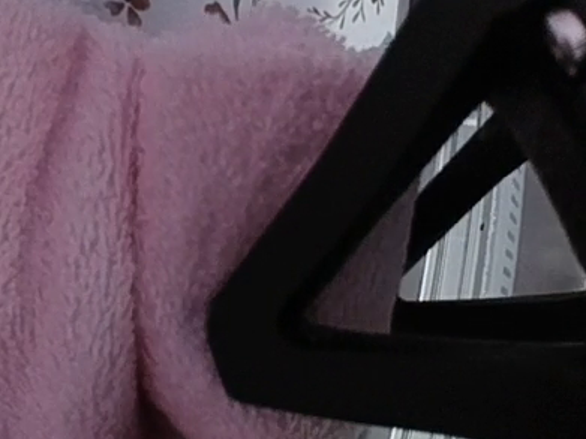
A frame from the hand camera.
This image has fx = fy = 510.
- Which is the more faraway one, the spot at [324, 18] or the spot at [39, 319]?
A: the spot at [324, 18]
B: the spot at [39, 319]
- A
- Estimate the true distance between the spot at [324, 18] and the spot at [388, 355].
A: 6.6 cm
B: 12.1 cm
C: 22.2 cm
- B
- the depth at the spot at [388, 355]?
A: 9.2 cm
B: 5.5 cm
- B
- Tell me if the spot at [528, 247] is farther away than the spot at [63, 403].
A: Yes
B: No
- A
- Which is farther out, the spot at [159, 409] or the spot at [508, 376]?
A: the spot at [159, 409]
B: the spot at [508, 376]
- A
